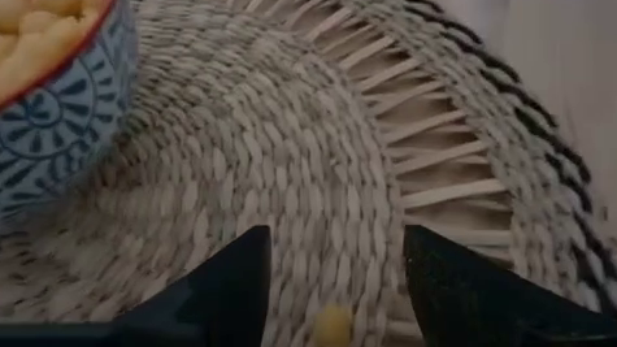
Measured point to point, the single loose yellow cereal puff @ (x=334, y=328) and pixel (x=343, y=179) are 2.1 inches apart.
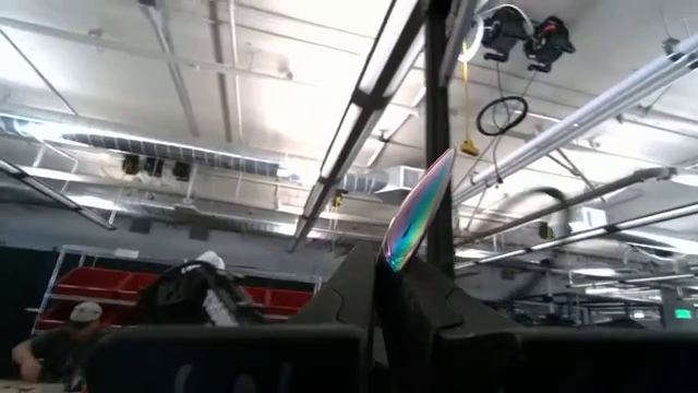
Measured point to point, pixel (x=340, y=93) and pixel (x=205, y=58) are 40.9 inches apart.
